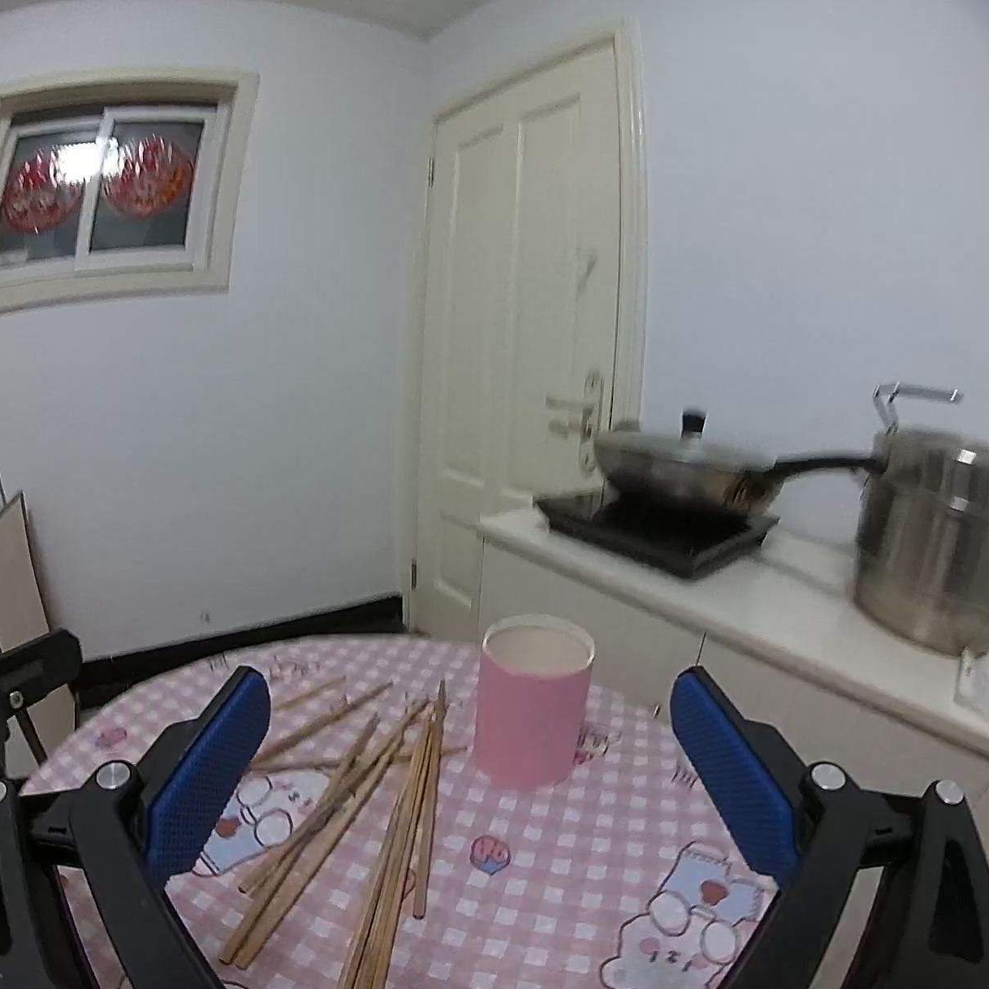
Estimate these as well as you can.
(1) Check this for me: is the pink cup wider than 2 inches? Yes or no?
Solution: Yes
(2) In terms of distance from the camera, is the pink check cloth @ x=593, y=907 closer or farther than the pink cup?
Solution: closer
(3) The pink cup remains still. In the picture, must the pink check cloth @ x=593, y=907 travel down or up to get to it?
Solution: up
